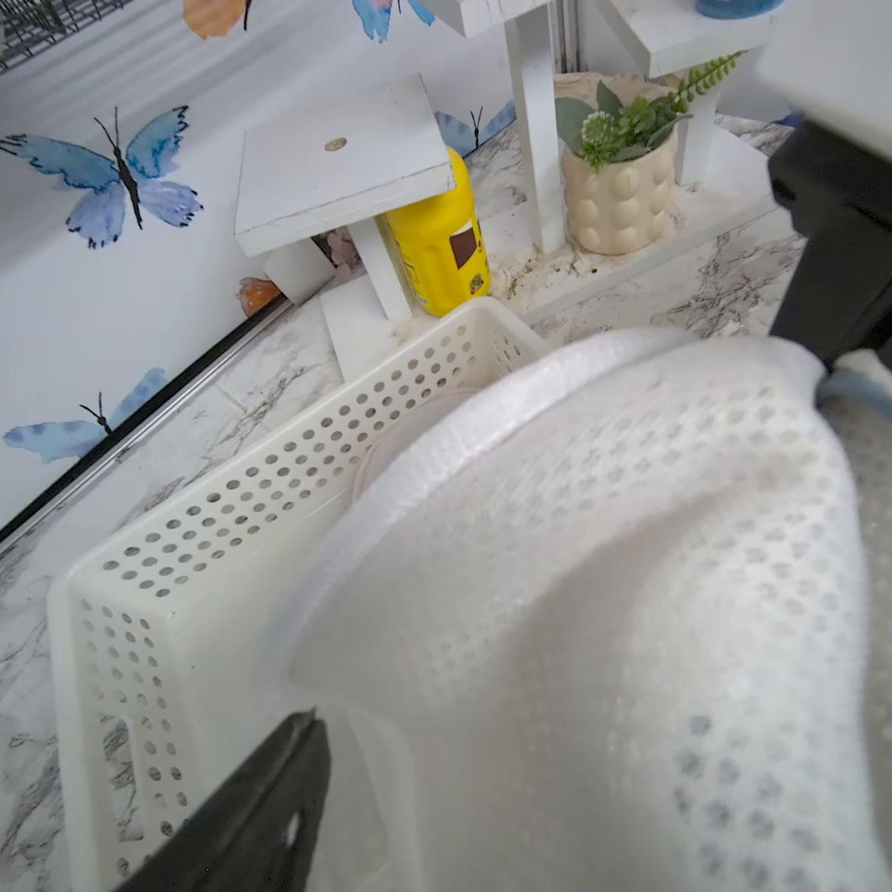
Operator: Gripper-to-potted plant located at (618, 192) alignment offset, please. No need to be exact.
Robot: right by 10 cm, then up by 8 cm
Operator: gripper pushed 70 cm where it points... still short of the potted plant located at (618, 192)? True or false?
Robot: false
